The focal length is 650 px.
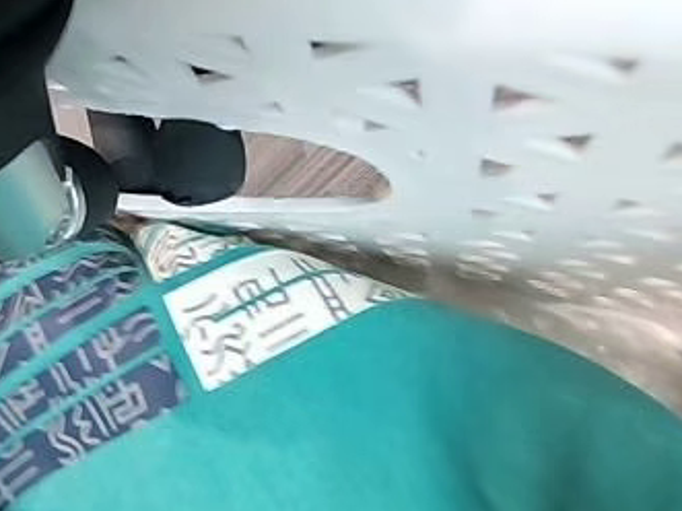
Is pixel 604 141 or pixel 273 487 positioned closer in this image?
pixel 604 141

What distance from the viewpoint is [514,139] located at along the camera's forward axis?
0.07 metres

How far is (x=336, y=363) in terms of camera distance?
0.11 meters

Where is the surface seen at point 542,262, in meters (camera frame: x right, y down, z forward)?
(0.035, 0.001, 0.124)

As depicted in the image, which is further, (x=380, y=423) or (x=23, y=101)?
(x=380, y=423)

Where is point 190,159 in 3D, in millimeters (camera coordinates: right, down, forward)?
(-26, -16, 108)

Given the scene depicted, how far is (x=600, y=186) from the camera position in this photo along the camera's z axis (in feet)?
0.28

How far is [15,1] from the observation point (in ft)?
0.15

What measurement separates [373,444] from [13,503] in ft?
0.20

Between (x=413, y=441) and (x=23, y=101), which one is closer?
(x=23, y=101)

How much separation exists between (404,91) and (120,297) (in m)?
0.07

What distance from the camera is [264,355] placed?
11.1cm

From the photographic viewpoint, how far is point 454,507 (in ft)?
0.33

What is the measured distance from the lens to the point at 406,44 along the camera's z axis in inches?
2.34

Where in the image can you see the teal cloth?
(384, 497)

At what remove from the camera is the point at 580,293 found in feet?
0.47

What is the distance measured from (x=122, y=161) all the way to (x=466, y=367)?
0.223ft

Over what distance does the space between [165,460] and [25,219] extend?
0.05 m
